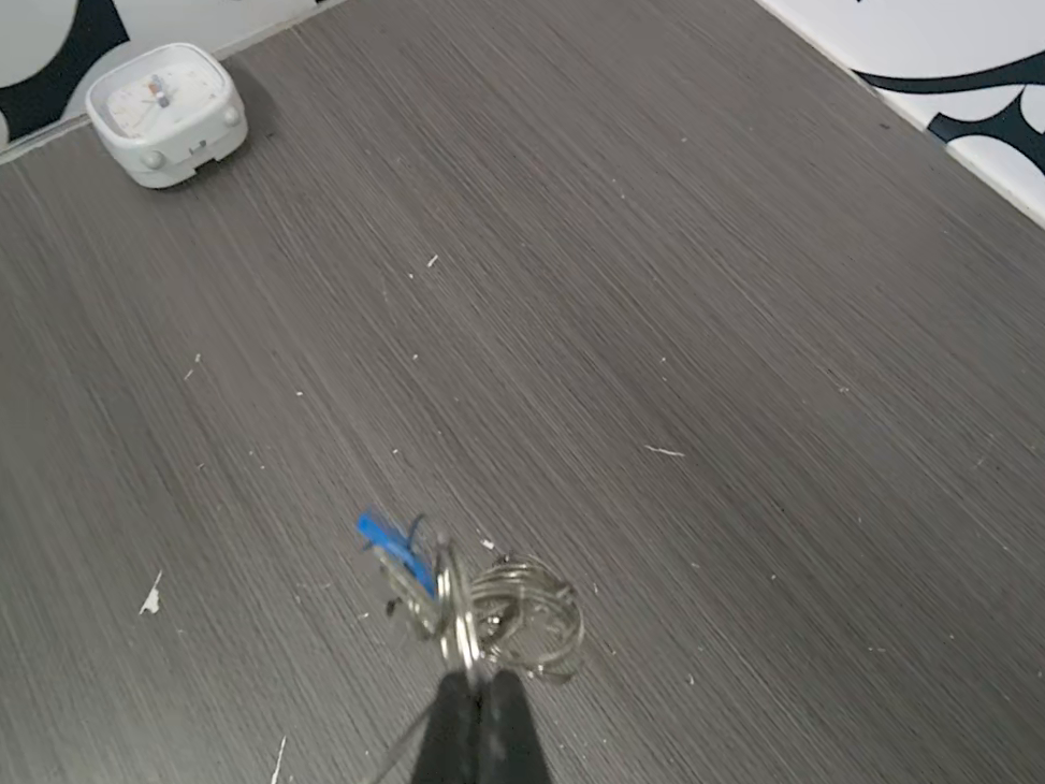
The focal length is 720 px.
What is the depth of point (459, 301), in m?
0.47
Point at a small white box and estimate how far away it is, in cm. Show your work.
Location: (164, 102)
Opposite edges: (106, 147), (231, 80)
Size in pixels = √((231 - 106)² + (147 - 80)²) = 142 px
Physical size ≈ 9.1 cm
Distance from the camera = focal length × physical size / size in pixels = 720 × 9.1 / 142 = 46.1 cm
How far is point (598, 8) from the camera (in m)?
0.62
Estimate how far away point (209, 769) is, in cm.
34.2
